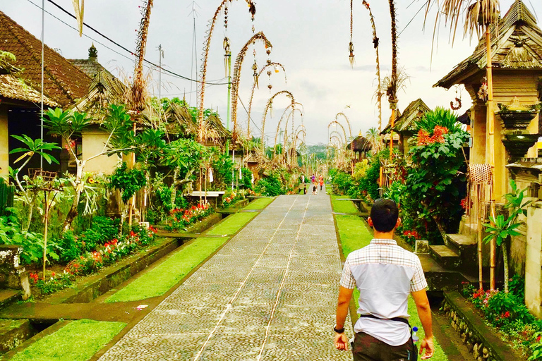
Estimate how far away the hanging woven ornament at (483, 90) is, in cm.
685.5
